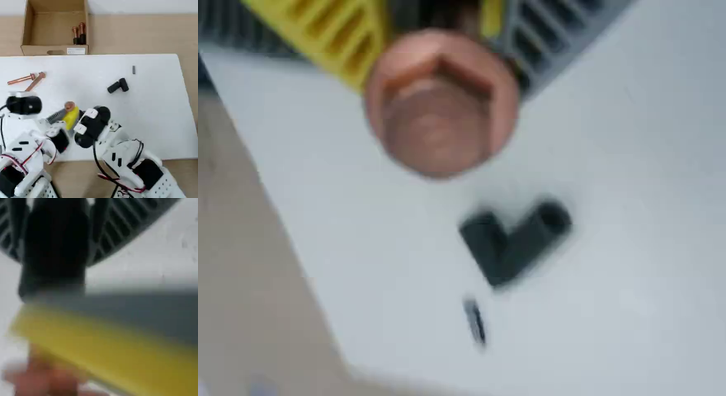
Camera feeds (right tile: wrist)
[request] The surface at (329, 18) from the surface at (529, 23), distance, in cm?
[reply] 4.0 cm
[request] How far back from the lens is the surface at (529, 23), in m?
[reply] 0.074 m
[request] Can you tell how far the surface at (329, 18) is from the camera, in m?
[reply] 0.075 m
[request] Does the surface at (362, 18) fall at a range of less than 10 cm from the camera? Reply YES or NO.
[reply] YES
